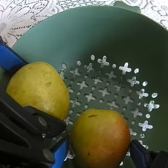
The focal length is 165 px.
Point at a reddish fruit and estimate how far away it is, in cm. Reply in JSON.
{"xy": [100, 139], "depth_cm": 11.7}
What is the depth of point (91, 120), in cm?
12.4
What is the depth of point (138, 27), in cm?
17.0
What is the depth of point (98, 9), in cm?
16.4
